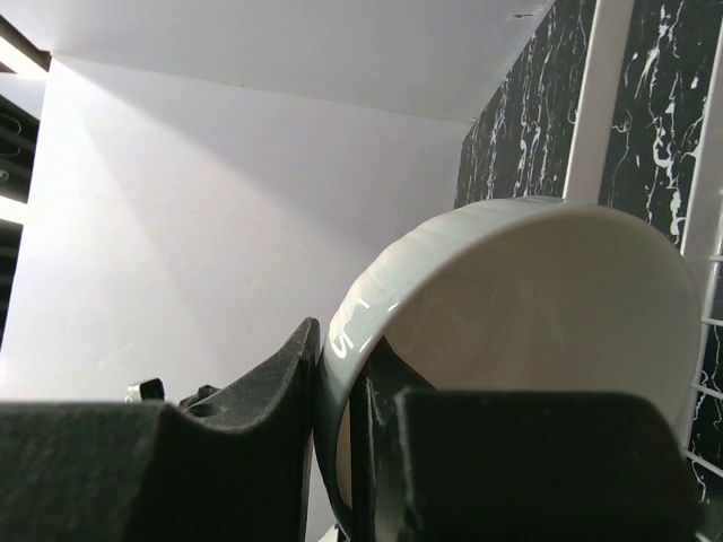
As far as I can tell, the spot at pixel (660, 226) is 28.5 centimeters from the camera.
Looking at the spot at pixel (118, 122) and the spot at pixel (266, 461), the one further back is the spot at pixel (118, 122).
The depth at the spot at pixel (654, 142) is 30.5 centimeters.
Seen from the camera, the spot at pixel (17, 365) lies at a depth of 96.3 centimeters.
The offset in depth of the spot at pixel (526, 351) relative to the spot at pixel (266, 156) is -80.6 centimeters.
